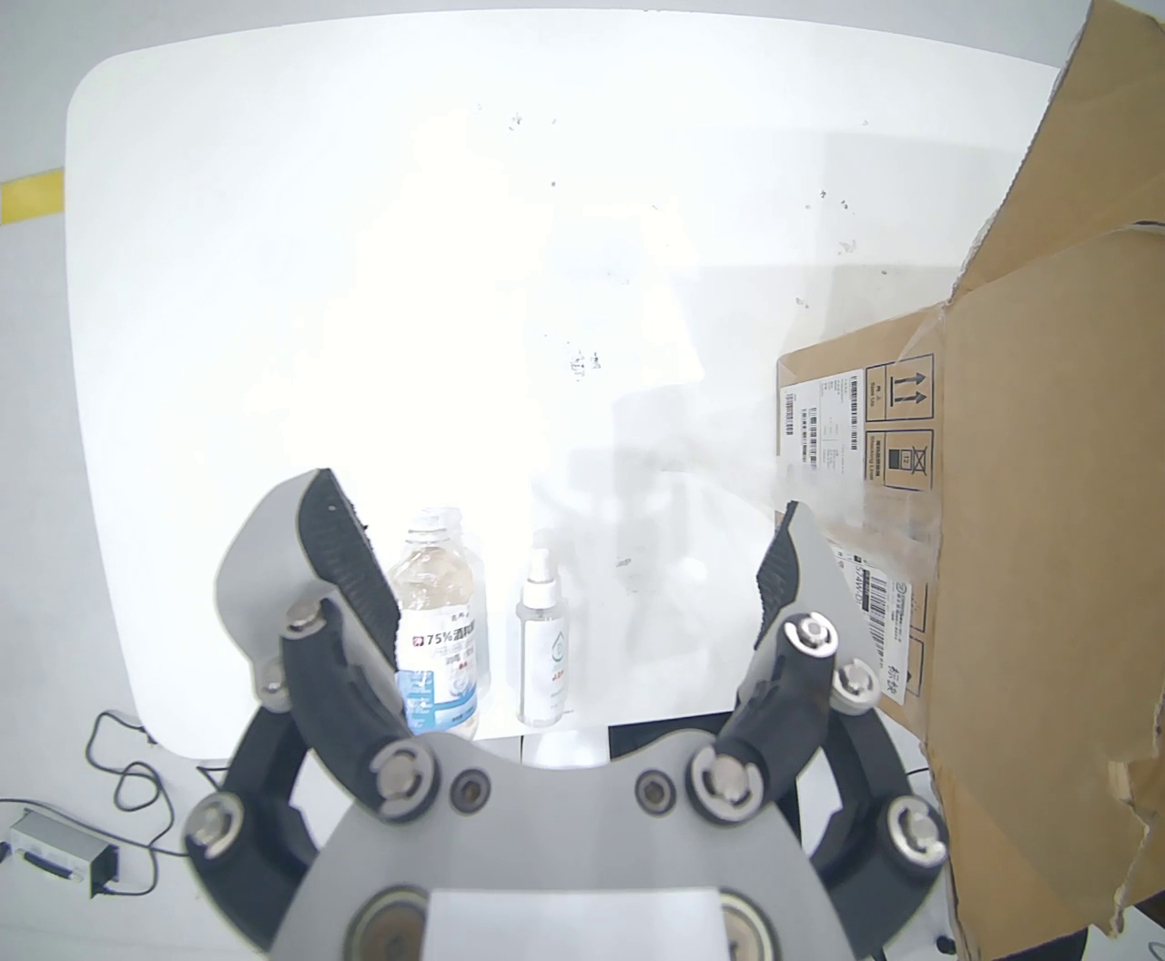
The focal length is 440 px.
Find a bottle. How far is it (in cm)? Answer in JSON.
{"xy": [540, 612], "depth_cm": 33.5}
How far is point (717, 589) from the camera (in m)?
0.376
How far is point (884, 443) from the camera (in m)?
0.236
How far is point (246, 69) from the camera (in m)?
0.306
